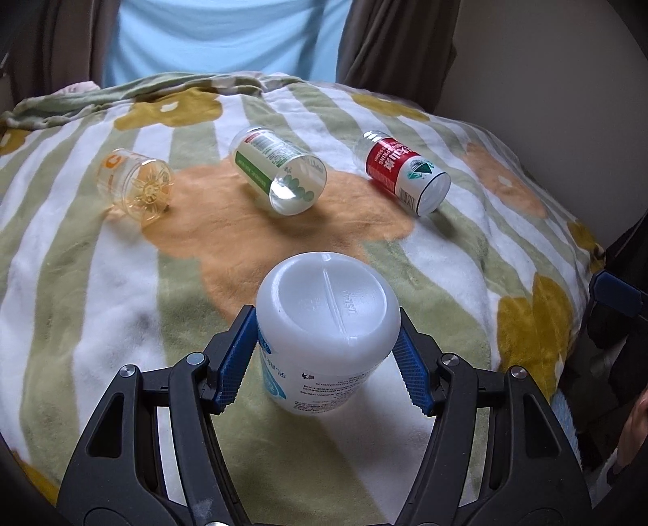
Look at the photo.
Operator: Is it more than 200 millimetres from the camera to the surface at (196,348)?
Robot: no
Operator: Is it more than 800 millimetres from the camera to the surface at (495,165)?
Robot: no
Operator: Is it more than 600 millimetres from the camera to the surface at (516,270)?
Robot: no
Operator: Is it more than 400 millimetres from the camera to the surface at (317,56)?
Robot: yes
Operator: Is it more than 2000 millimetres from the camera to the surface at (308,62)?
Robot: no
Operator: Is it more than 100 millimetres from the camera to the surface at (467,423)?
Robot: no
